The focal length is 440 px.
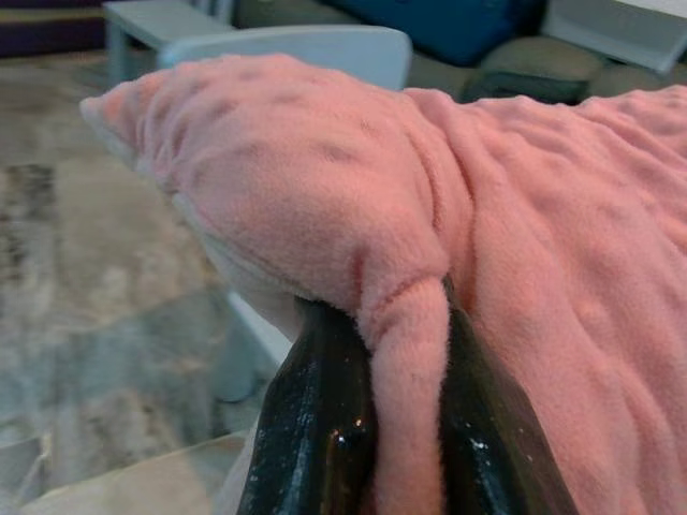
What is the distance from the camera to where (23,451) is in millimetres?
708

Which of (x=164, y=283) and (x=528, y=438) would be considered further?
(x=164, y=283)

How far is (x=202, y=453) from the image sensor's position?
0.774 meters

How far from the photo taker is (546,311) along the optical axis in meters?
0.089

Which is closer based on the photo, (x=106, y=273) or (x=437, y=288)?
(x=437, y=288)

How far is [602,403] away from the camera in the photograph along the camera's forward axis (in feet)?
0.275

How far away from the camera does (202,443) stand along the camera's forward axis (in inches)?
30.81

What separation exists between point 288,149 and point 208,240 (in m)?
0.024

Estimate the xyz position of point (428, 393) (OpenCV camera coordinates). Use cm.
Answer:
(1.1, 1.8, 5.9)

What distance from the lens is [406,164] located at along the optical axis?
87mm

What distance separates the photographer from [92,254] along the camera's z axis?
3.219 ft

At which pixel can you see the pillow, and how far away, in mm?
(409,323), 63 mm

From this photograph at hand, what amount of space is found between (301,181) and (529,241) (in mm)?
57

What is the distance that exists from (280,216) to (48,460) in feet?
2.829

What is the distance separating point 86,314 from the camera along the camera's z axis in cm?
88.2

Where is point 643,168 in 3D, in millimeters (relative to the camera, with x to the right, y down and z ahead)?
(94, -29, 137)

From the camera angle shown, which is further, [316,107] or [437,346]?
[316,107]

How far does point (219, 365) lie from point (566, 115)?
78.3 centimetres
